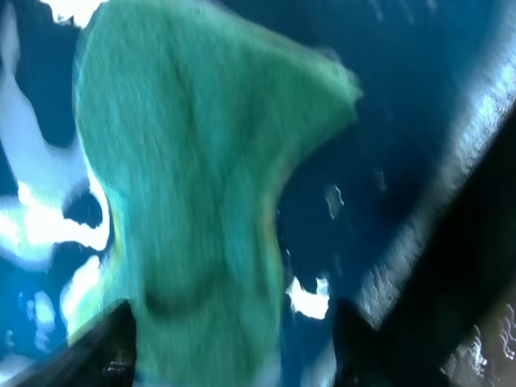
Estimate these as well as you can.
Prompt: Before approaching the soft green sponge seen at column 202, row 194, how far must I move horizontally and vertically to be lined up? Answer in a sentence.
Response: It needs 9 mm to the left and 24 mm up.

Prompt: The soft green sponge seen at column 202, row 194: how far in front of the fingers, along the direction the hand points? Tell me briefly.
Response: Around 28 mm to go.

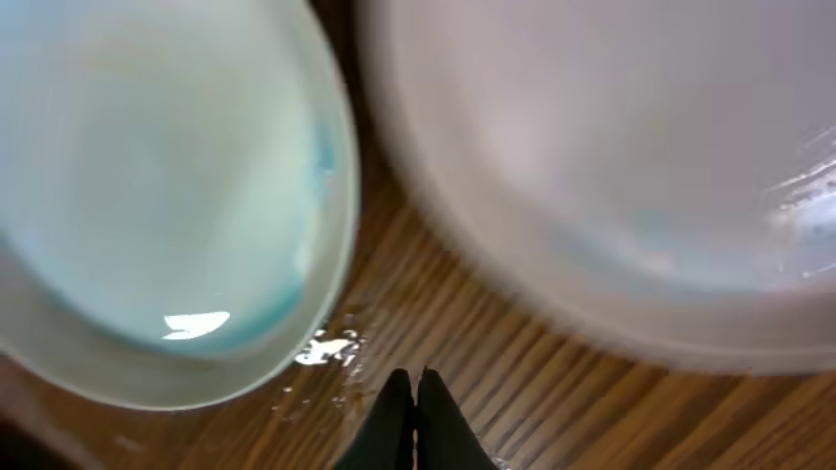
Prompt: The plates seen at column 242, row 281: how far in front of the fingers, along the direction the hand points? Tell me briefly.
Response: Around 70 mm to go.

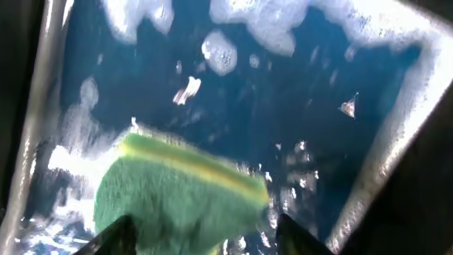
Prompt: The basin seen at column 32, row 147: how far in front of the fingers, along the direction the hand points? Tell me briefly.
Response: Around 34 mm to go.

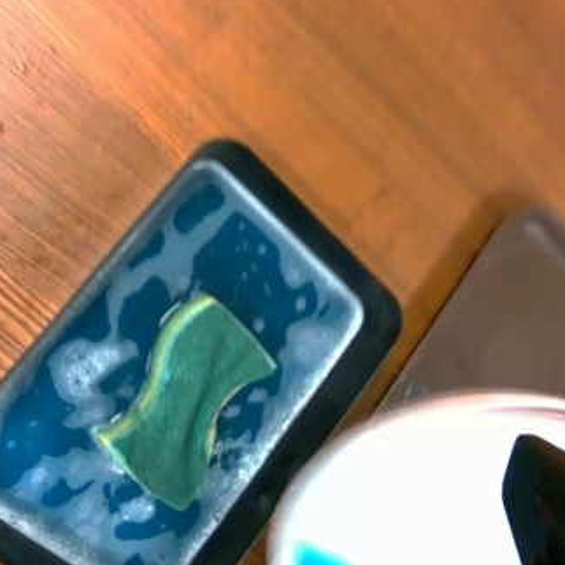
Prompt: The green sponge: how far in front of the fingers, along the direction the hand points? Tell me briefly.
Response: Around 225 mm to go.

